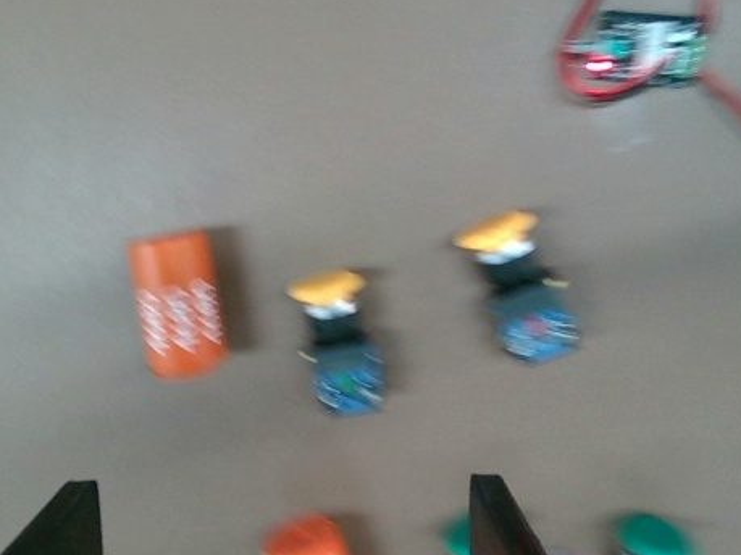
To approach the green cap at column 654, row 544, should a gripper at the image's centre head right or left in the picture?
right
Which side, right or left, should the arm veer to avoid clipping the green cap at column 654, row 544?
left
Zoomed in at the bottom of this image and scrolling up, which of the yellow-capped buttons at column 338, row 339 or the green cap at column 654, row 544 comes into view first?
the green cap
